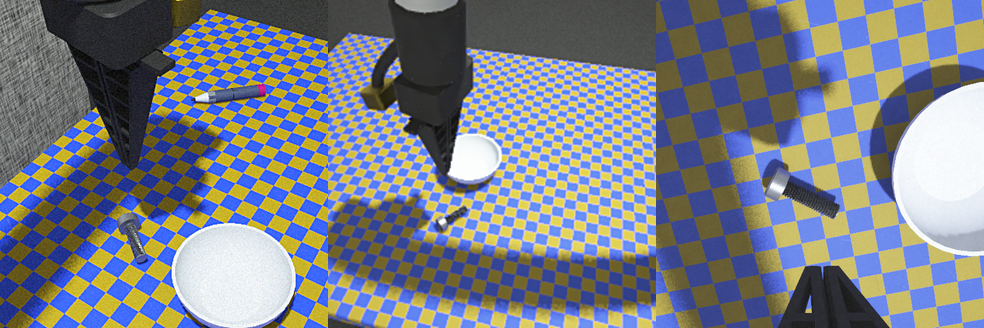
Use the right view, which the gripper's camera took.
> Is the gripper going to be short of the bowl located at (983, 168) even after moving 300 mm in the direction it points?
No.
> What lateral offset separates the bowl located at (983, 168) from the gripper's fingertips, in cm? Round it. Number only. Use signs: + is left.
-13
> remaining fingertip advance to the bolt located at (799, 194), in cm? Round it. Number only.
10
